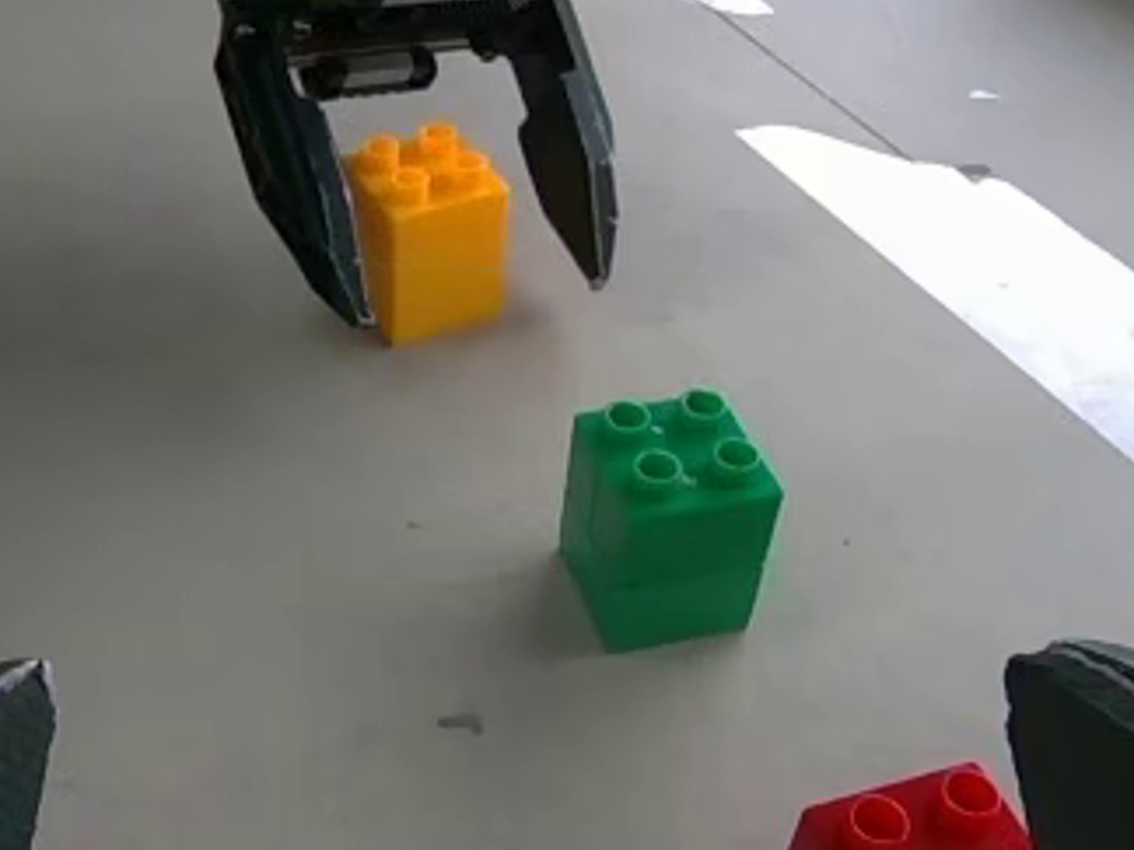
Input: Give an estimate of the overall length of the yellow cube. Tell me briefly.
Output: The real-world length of the yellow cube comes to approximately 0.048 metres.
Input: Can the hand, opened 0.02 metres, get around the yellow cube? Reply YES or NO.
Output: NO
